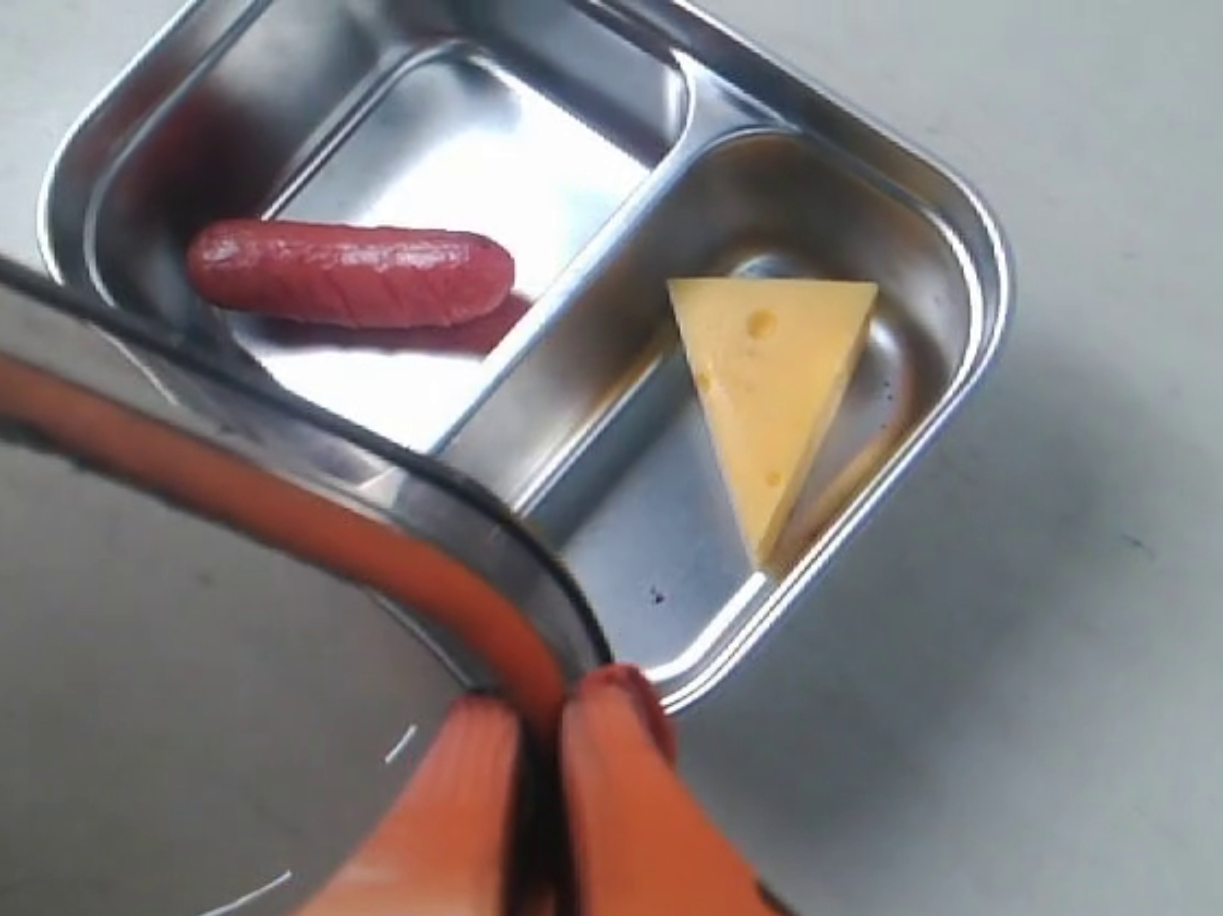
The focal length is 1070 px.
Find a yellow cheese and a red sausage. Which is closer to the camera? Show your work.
Yellow cheese: at (770, 382), depth ≈ 25.8 cm
Red sausage: at (352, 271), depth ≈ 29.8 cm
Compare the depths: 25.8 < 29.8
Closer: yellow cheese
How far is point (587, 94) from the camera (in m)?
0.317
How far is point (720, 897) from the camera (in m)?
0.076
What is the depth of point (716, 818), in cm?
26.7
